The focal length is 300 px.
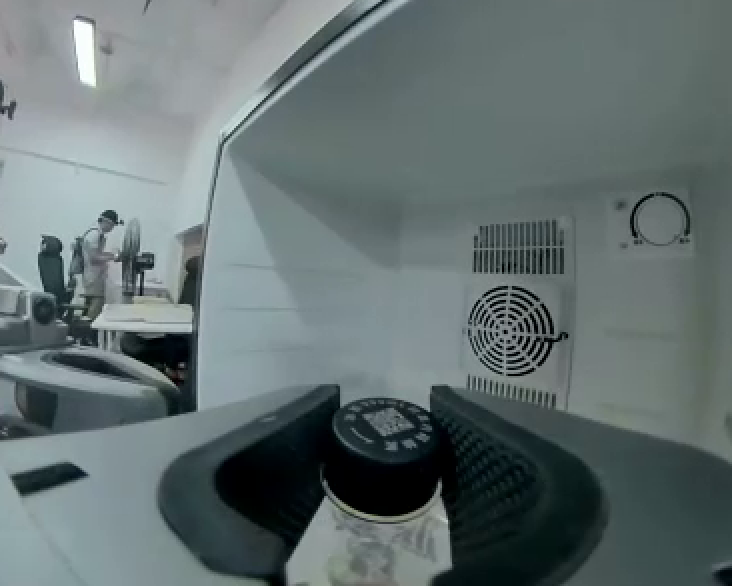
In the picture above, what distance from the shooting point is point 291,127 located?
192mm

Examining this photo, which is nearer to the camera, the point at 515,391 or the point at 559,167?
the point at 559,167

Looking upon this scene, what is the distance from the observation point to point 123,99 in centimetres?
307.2

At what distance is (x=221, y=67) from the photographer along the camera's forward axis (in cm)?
258.0

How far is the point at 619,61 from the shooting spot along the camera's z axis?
0.078 meters

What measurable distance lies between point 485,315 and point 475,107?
196 millimetres

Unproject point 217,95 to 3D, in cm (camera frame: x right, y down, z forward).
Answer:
(-179.7, -221.4, 286.6)

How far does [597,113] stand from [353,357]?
13.00 inches

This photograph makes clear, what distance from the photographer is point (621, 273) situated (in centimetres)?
19.1

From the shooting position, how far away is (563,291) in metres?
0.227

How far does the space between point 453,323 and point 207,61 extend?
3764 mm

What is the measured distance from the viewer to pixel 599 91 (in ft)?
0.327

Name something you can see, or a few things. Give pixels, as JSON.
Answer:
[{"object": "black cap", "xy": [385, 449]}]

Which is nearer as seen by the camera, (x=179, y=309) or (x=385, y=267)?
(x=385, y=267)

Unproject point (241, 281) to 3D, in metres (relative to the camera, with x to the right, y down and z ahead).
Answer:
(-0.117, -0.009, 0.277)

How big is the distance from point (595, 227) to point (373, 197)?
22.1cm

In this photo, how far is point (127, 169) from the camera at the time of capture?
3.289m

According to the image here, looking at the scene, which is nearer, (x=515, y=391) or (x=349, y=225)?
(x=515, y=391)
